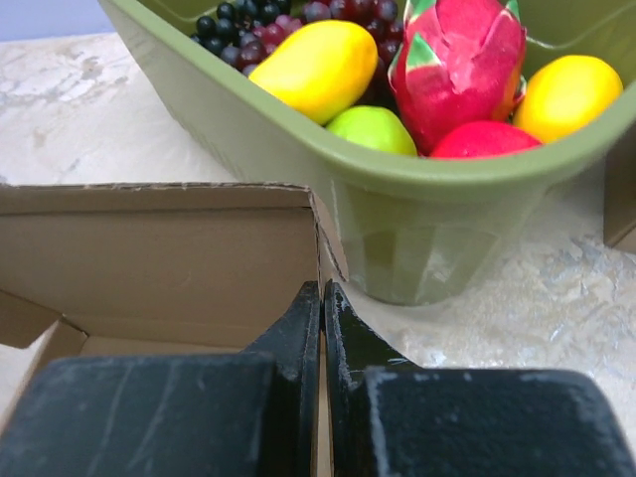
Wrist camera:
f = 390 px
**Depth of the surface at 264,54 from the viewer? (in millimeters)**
Close to 325 millimeters.

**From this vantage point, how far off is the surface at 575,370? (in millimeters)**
The surface at 575,370 sits about 243 millimeters away.

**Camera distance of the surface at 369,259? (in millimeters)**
I'd estimate 205 millimeters.

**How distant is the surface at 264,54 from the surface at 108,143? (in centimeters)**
About 18.9 centimeters apart.

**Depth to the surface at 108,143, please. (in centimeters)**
Depth: 39.0 centimeters.

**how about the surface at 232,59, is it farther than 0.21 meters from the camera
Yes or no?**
Yes.

